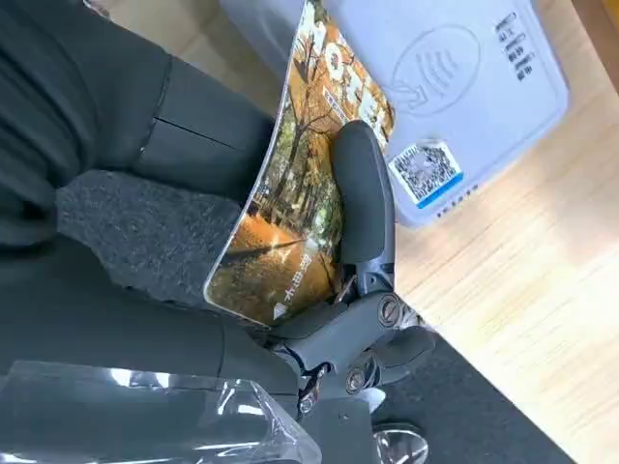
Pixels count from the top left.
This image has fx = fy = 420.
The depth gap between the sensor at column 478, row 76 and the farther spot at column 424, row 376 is 1149 mm.
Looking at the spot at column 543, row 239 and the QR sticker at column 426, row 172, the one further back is the spot at column 543, row 239.
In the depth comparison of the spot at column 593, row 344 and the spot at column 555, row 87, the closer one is the spot at column 555, row 87.
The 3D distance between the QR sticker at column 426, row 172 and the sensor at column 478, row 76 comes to 38 mm.
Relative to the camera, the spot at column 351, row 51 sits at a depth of 131 mm.
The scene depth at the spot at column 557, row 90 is 149 mm.
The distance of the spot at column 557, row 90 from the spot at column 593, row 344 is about 191 mm.
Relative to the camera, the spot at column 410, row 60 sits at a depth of 140 mm.
